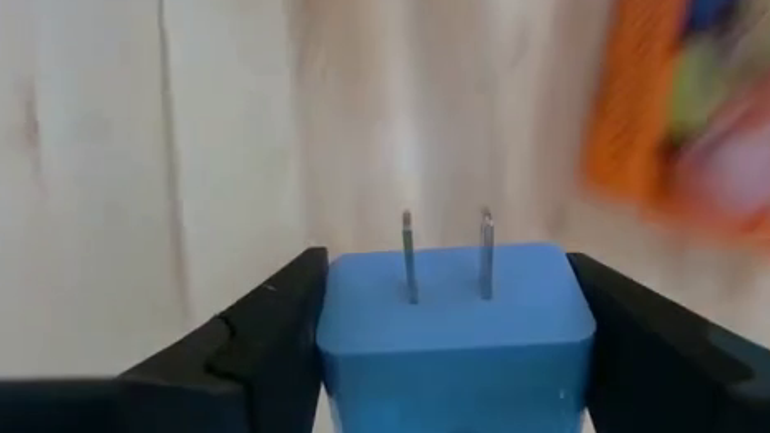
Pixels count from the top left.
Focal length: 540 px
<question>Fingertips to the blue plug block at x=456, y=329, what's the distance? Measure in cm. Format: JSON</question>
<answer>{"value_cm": 2.6}</answer>
